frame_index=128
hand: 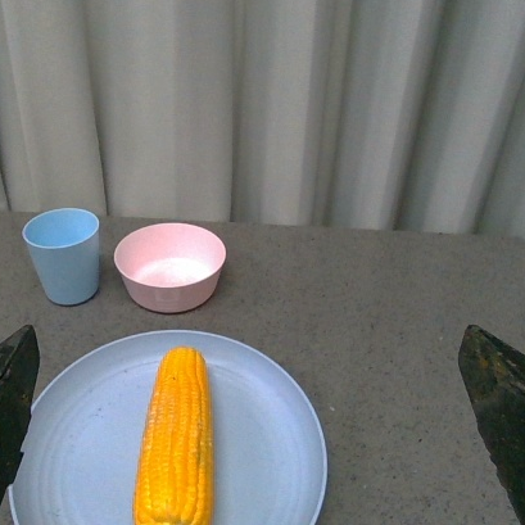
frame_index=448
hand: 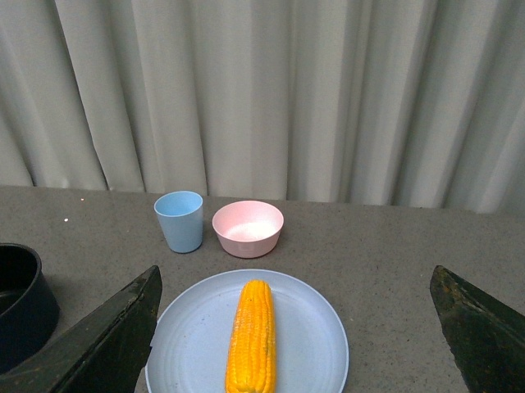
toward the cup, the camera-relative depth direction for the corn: farther
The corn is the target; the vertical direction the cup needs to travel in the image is down.
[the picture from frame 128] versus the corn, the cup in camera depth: farther
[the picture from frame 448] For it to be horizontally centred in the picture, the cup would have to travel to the right.
